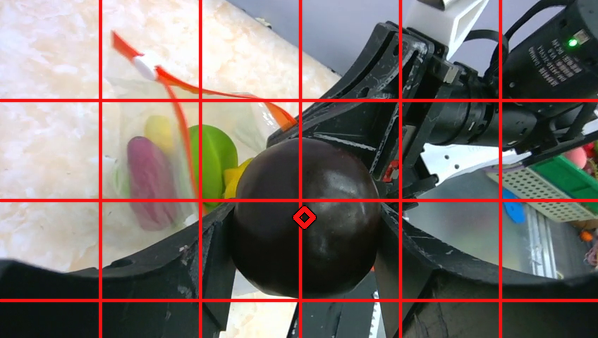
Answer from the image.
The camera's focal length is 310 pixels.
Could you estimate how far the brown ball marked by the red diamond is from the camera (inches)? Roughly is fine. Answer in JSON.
{"result_in": 4}
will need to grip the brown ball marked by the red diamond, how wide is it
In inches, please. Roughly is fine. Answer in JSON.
{"result_in": 2}
